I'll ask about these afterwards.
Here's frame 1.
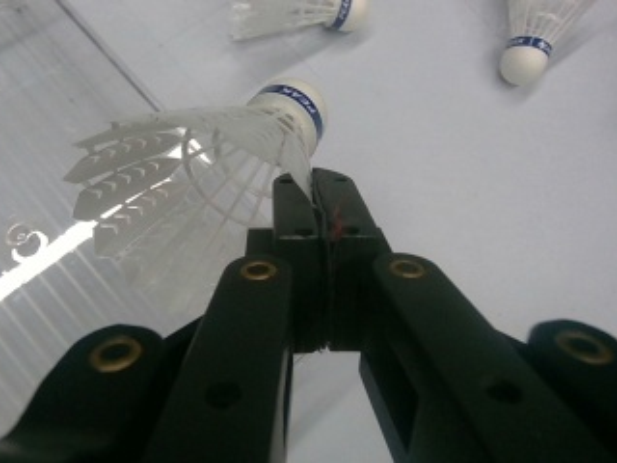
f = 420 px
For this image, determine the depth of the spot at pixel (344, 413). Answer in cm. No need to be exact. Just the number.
21
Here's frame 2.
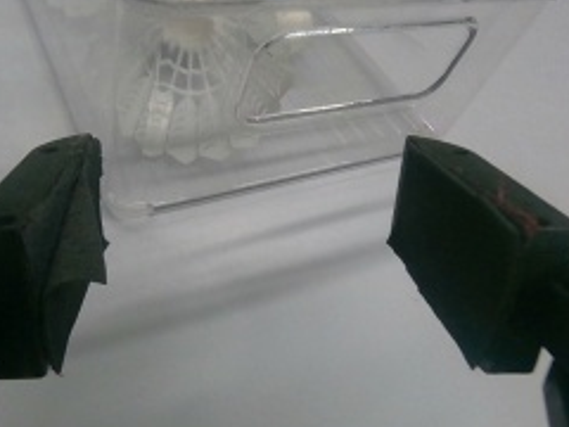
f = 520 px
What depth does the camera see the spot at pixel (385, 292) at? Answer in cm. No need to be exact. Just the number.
18
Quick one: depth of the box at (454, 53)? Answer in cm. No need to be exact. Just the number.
19
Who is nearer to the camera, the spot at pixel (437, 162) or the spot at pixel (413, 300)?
spot at pixel (437, 162)
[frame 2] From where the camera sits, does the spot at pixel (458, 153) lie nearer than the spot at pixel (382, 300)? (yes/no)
yes
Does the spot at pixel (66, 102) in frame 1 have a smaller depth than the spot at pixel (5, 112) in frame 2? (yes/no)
no
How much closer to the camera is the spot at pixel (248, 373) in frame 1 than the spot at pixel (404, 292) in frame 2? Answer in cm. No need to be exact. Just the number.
13
